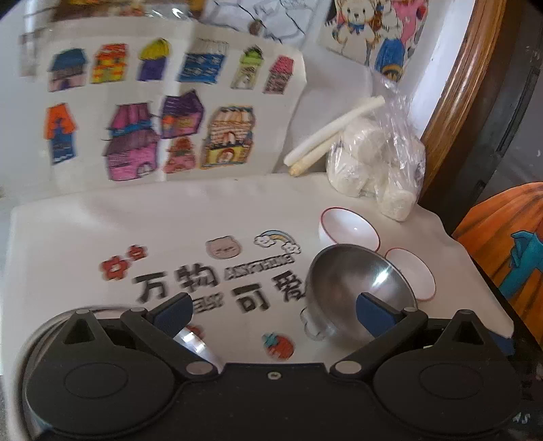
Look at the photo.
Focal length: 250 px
the surface at <307, 101> depth value = 37.2 cm
farthest of the surface at <361, 358> and the surface at <243, 42> = the surface at <243, 42>
the surface at <308, 162> camera distance = 43.5 cm
depth reading for the surface at <185, 158> = 33.5 cm
the surface at <435, 165> camera distance = 49.0 cm
